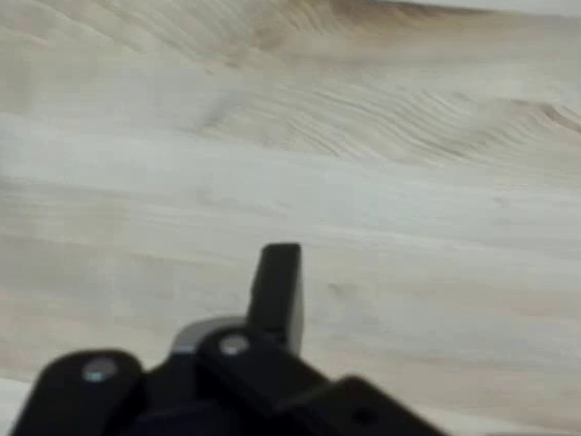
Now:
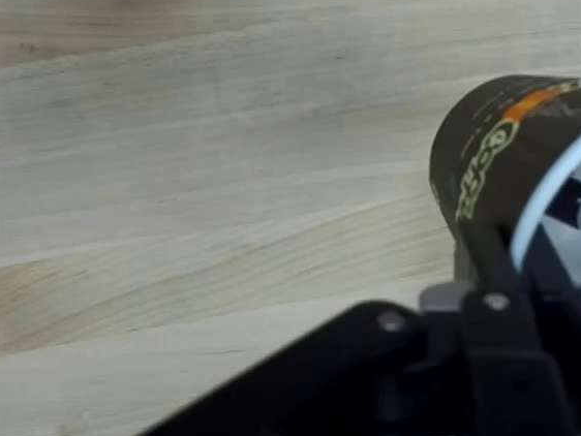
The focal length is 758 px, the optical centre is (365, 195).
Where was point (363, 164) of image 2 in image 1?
out of view
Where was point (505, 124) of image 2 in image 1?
moved
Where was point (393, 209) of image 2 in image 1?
out of view
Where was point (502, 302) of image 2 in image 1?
on the gripper
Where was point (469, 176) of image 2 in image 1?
moved
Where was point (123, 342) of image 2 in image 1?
out of view
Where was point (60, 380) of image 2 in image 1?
out of view
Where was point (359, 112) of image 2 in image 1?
out of view
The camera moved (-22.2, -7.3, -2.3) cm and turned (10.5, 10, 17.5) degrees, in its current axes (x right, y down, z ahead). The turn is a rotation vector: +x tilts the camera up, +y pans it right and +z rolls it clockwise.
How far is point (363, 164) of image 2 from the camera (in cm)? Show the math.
In image 1: out of view, so can't triangulate
Estimated depth ≈ 33.2 cm
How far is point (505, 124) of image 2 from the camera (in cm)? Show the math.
In image 1: it moved, so can't triangulate
Estimated depth ≈ 18.9 cm
